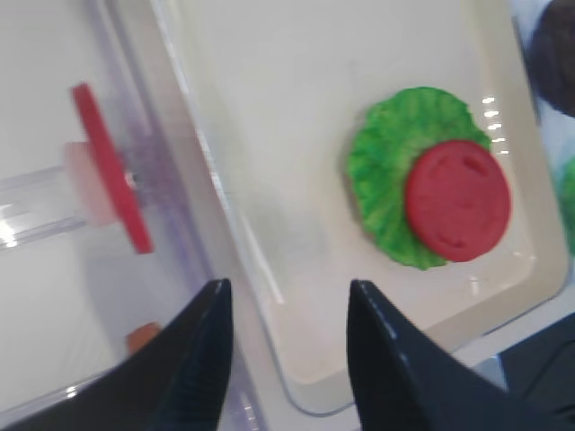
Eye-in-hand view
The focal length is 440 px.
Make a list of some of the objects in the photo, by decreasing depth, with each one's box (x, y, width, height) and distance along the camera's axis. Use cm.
1. dark brown round object: [526, 0, 49, 117], 33.1 cm
2. red toy tomato slice: [405, 140, 106, 122], 29.2 cm
3. green object: [347, 87, 144, 182], 29.0 cm
4. clear plastic bin: [155, 0, 415, 417], 27.9 cm
5. clear plastic bin: [0, 0, 265, 430], 24.0 cm
6. red plastic strip: [72, 84, 81, 169], 16.8 cm

